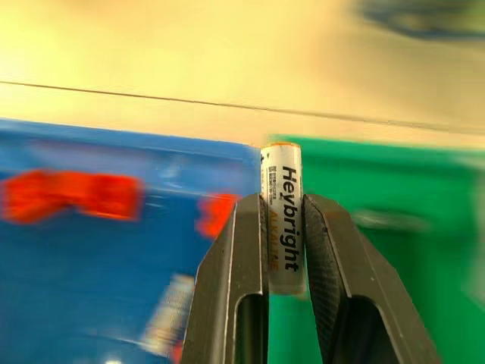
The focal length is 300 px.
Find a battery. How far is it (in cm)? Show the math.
Location: (283, 216)
Edges: (280, 142), (286, 294)
Size in pixels = √((286 − 280)² + (294 − 142)²) = 152 px
Real size ≈ 4.6 cm
Depth = focal length × real size / size in pixels = 300 × 4.6 / 152 = 9.1 cm
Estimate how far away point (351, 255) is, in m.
0.063
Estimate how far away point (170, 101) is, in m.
0.264
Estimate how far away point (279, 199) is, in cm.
8.9
